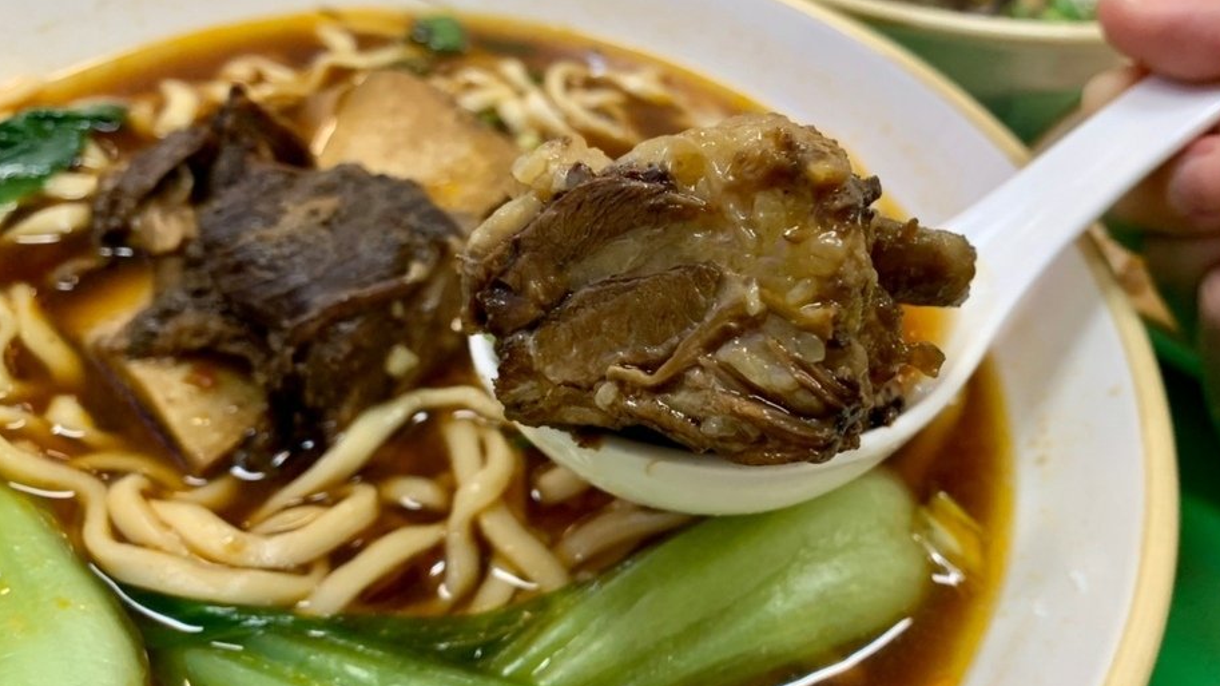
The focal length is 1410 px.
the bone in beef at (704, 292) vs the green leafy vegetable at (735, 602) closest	The bone in beef.
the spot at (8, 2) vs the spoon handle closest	The spoon handle.
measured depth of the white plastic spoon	19.7 centimetres.
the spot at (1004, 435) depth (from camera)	21.3 centimetres.
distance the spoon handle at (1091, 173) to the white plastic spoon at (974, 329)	3.1 centimetres.
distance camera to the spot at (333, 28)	27.2 centimetres.
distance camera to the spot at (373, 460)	20.5 centimetres.
